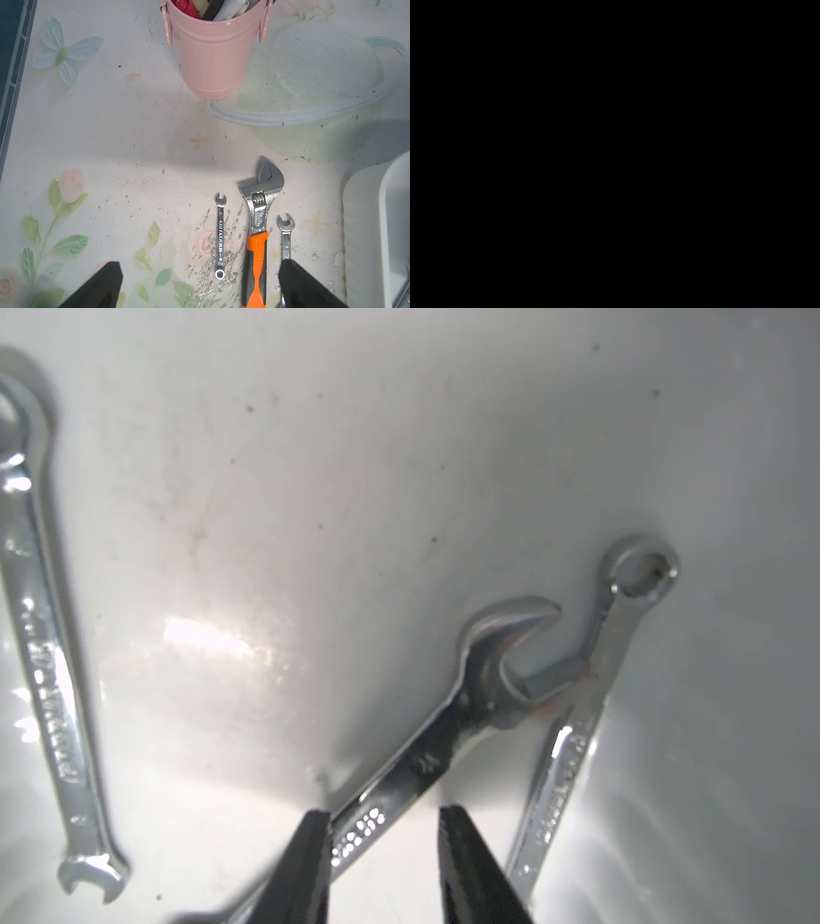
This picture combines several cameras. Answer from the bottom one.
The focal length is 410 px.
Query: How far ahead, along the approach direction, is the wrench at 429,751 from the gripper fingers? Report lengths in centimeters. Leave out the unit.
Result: 0.7
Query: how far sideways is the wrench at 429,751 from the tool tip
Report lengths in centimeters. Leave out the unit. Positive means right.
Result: +1.3
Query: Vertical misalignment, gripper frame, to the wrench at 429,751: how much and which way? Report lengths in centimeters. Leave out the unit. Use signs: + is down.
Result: -1.4
